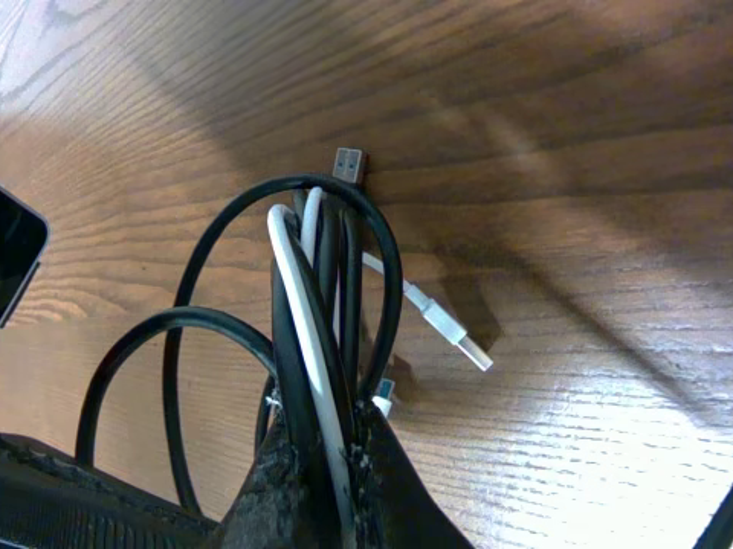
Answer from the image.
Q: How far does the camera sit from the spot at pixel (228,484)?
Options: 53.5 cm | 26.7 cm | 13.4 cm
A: 26.7 cm
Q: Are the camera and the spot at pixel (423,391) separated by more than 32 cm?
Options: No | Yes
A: No
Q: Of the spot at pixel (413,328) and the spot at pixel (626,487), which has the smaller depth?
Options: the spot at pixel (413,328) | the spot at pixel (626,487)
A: the spot at pixel (626,487)
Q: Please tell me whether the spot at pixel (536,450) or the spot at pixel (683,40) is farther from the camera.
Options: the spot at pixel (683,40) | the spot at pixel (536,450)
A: the spot at pixel (536,450)
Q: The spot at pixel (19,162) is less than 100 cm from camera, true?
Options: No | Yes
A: Yes
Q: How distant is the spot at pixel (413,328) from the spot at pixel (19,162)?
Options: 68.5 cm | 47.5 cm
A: 47.5 cm
